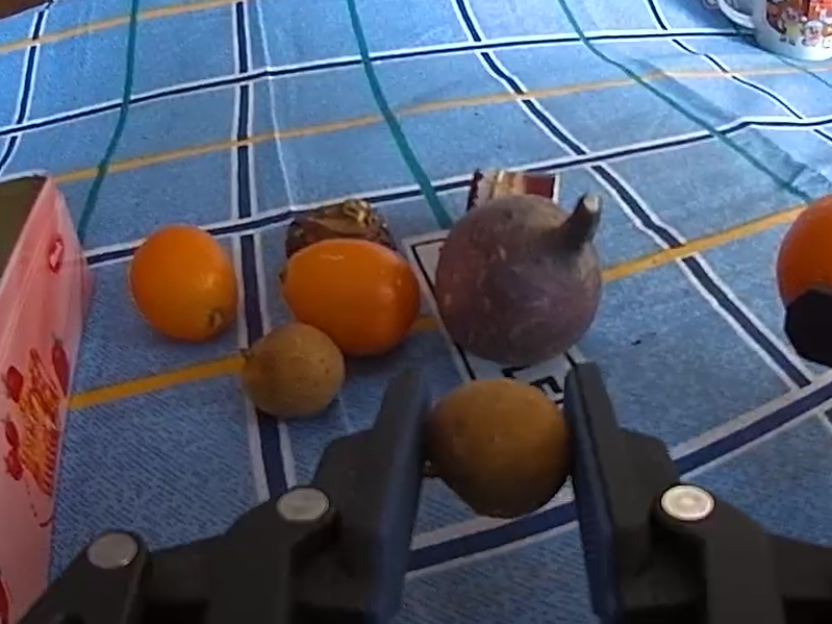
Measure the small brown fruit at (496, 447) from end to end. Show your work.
Real size ≈ 2.3 cm
Opposite edges: (453, 491), (546, 398)
Size in pixels = sqrt((546 - 453)^2 + (491 - 398)^2) = 132 px
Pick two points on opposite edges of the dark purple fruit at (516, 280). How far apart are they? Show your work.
Real size ≈ 4.6 cm
Opposite edges: (435, 280), (600, 280)
Size in pixels = 600 - 435 = 165 px
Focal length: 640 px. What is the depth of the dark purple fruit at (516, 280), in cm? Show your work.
Depth = focal length * real size / size in pixels = 640 * 4.6 / 165 = 17.8 cm
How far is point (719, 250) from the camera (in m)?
0.237
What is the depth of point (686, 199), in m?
0.269
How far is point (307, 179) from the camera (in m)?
0.275
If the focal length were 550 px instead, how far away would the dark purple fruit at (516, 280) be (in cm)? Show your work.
Depth = focal length * real size / size in pixels = 550 * 4.6 / 165 = 15.3 cm
